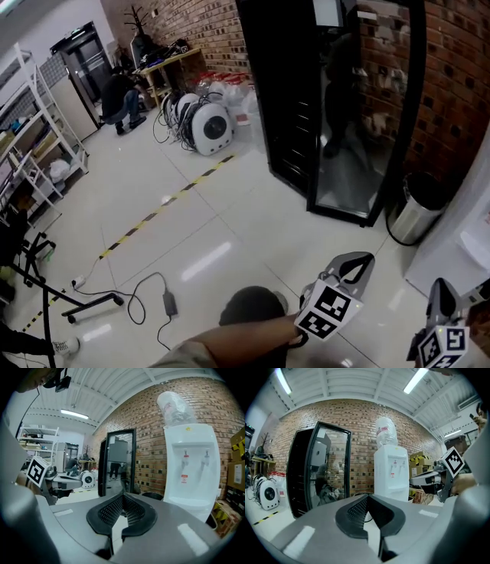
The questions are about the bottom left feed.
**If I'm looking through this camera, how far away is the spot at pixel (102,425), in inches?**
78.3 inches.

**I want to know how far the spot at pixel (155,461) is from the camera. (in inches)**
26.2 inches.

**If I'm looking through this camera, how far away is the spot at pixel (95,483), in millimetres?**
1446 millimetres.

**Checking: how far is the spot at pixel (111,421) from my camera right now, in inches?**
59.4 inches.

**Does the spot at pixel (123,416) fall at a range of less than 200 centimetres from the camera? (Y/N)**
Y.

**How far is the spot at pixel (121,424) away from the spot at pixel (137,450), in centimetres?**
79.8 centimetres.

